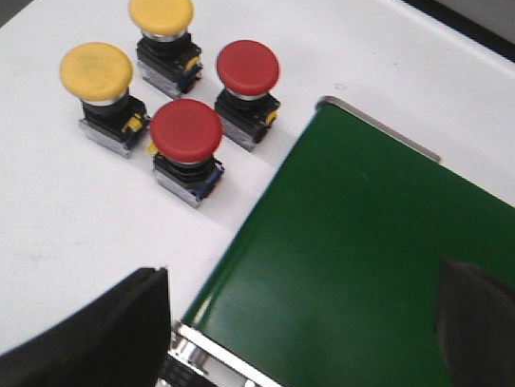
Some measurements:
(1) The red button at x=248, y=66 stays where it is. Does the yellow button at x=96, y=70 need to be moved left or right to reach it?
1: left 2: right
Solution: 2
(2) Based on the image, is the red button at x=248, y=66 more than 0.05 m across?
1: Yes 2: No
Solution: 2
